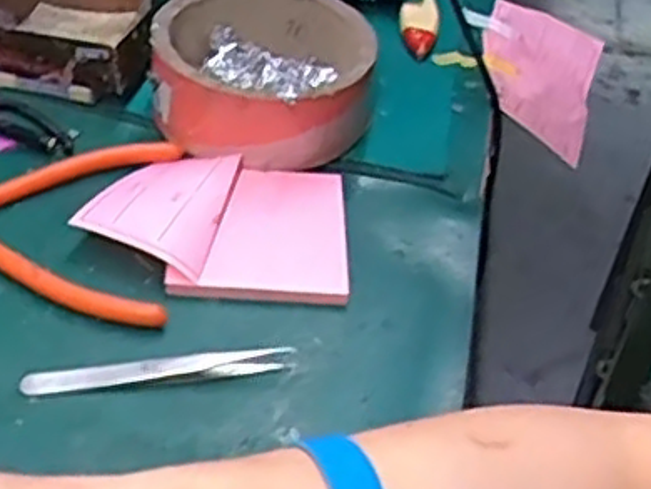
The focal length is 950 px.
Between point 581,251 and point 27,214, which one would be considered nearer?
point 27,214

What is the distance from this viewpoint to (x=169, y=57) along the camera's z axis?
0.487 metres

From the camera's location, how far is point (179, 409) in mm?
405

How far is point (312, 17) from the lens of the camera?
551 millimetres

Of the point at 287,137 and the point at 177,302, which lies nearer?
the point at 177,302

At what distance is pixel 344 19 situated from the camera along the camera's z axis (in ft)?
1.784

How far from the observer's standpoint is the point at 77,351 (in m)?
0.416

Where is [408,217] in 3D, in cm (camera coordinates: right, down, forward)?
(4.3, -1.4, 49.8)

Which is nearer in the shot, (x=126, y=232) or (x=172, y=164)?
(x=126, y=232)

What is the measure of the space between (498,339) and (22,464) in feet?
3.905

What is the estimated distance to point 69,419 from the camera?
0.394m

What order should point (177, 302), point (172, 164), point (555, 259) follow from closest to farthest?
point (177, 302) < point (172, 164) < point (555, 259)

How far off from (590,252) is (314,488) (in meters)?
1.481

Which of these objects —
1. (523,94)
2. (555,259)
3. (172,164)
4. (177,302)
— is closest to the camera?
(177,302)

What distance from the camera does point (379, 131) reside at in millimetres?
546

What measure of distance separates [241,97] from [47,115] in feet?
0.397

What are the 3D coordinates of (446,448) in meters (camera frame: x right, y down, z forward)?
(0.043, 0.072, 0.342)

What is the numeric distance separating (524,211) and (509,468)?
1426 millimetres

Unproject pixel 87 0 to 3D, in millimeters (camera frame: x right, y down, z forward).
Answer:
(-138, -141, 539)

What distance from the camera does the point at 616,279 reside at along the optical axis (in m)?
1.338

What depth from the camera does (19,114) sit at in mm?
516

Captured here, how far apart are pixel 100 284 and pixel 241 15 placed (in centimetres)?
20.8

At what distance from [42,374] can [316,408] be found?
4.60 inches
